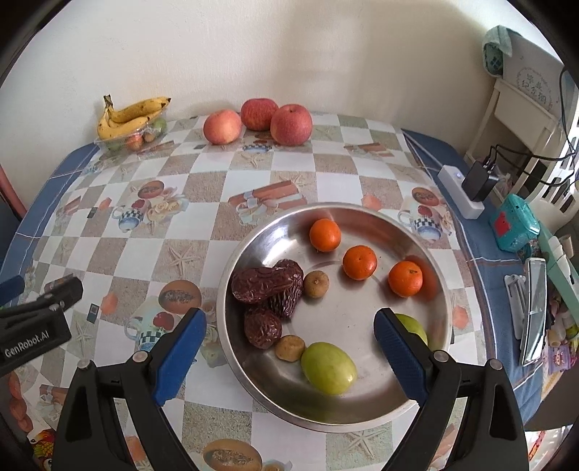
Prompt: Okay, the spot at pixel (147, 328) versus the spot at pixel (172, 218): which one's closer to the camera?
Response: I'd say the spot at pixel (147, 328).

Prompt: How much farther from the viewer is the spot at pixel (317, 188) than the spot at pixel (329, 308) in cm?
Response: My estimate is 7.8 cm.

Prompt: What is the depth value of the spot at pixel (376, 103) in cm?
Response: Approximately 40.2 cm.

